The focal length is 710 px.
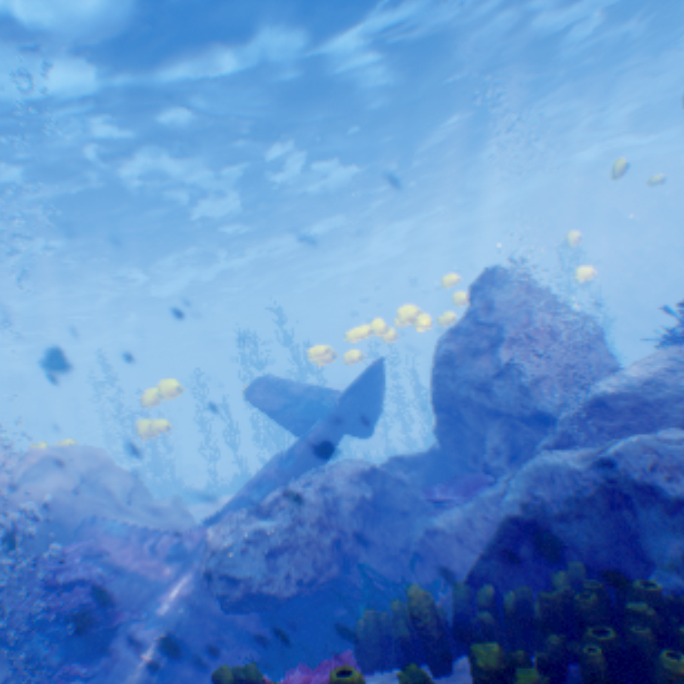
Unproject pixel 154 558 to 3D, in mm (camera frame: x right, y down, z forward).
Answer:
(-3178, 3654, 11668)

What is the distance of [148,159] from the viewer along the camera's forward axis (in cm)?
2367

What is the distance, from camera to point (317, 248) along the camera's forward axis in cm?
4484

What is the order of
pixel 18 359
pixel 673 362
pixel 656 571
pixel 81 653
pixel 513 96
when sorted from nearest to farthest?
pixel 656 571 → pixel 673 362 → pixel 81 653 → pixel 513 96 → pixel 18 359

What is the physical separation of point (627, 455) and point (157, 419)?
13.6 meters

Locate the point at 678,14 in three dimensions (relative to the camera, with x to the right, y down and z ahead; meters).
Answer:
(10.28, -10.06, 23.25)

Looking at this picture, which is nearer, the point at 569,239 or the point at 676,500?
the point at 676,500

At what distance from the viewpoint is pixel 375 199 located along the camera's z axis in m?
36.4

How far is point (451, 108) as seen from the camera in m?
26.3

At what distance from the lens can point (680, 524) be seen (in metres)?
5.56

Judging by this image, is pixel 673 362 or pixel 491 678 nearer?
pixel 491 678

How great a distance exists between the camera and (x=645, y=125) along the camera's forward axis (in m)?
35.3

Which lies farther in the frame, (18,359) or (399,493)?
(18,359)

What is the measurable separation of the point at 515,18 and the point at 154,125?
10738mm

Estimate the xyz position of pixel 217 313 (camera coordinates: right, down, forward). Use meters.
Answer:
(-11.06, -2.41, 61.61)

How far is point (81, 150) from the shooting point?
21.6 meters

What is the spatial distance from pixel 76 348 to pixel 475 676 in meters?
63.7

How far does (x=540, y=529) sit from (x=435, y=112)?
22.4 meters

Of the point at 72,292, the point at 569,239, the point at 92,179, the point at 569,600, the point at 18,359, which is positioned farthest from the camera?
the point at 18,359

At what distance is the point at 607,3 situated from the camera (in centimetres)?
2115

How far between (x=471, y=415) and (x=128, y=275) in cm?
3179

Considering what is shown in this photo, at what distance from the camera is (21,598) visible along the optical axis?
10.8 metres

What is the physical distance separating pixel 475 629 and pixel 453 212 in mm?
40229
